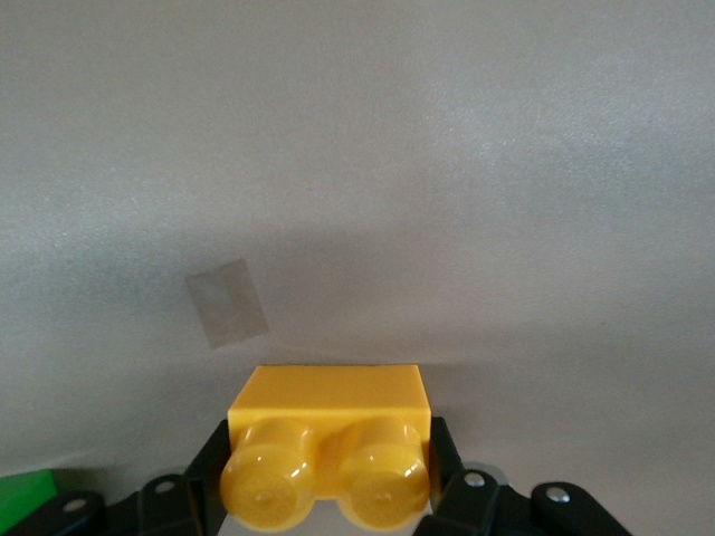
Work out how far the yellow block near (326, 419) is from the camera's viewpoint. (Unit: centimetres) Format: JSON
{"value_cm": 13.4}

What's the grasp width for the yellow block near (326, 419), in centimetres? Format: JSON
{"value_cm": 5.9}

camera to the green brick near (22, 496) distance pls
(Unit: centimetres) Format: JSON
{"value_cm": 16.3}

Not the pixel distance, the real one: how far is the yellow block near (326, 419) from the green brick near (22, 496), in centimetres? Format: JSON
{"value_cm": 12.7}

